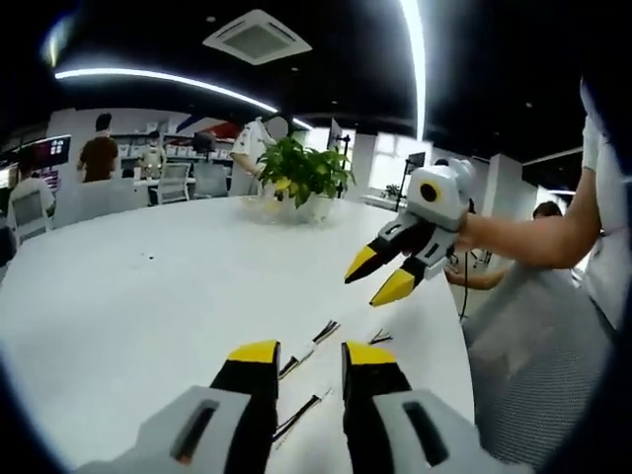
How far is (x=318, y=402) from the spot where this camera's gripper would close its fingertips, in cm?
10.4

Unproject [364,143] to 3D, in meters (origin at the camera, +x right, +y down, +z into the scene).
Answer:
(1.335, -2.671, 4.977)

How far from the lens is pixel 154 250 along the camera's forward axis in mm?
383

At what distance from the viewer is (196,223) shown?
24.40 inches

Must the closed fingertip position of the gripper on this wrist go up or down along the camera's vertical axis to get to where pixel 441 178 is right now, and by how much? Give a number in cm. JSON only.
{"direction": "up", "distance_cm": 12.3}

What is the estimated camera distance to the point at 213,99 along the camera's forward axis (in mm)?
3755

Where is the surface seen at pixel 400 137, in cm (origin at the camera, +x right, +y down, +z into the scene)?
(223.7, -277.7, 460.4)

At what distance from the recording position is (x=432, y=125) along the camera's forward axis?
360.8 cm

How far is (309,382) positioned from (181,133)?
595.8cm

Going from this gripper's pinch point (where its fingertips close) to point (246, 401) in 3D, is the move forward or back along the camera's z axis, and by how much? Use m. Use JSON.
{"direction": "back", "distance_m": 0.072}

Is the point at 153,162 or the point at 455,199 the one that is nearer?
the point at 455,199

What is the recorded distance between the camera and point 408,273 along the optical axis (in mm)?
201

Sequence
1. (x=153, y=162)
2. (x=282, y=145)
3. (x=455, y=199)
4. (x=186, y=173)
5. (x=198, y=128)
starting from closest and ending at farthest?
(x=455, y=199) → (x=282, y=145) → (x=186, y=173) → (x=153, y=162) → (x=198, y=128)

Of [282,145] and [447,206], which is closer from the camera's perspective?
[447,206]

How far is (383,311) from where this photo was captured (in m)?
0.322

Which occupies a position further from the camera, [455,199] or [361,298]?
[361,298]

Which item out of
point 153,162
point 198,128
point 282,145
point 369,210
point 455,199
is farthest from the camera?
point 198,128

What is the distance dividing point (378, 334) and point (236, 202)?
1.000 m

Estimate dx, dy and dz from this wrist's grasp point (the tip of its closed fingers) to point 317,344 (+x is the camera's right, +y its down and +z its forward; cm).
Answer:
(0.6, 7.2, 11.2)

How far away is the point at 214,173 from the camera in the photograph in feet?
8.291

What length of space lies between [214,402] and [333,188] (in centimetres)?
79.2

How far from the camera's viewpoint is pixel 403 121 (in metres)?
3.951

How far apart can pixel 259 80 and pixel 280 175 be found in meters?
3.774

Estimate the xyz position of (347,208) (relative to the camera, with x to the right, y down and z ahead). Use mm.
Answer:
(223, -243, 1406)

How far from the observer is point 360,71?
237.0 centimetres

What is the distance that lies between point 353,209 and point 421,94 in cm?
261.4

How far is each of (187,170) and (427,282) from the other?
3.198 m
